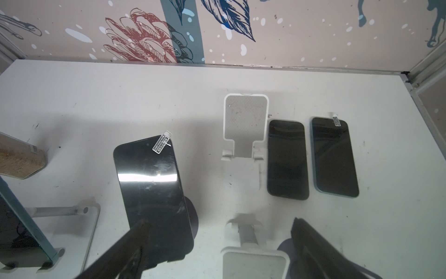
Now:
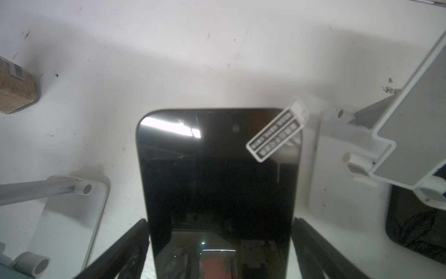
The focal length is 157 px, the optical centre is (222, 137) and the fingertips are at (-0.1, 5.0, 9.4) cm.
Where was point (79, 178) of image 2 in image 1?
[79, 205]
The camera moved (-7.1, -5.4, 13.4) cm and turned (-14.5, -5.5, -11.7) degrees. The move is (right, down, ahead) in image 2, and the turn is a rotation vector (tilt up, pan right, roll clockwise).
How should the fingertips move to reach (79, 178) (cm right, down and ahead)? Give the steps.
In image 1: (79, 205)
Lens distortion: small, but non-square pixels can throw off triangulation
Estimated depth ~ 18.0 cm
Right of the camera ~ -16.4 cm
Down from the camera ~ 4.4 cm
From the fingertips = (right, down, depth) - fingertips = (-16.4, 4.4, 18.0) - (-0.1, 5.0, 9.4) = (-16.3, -0.6, 8.6) cm
Is that point where the fingertips would close? no
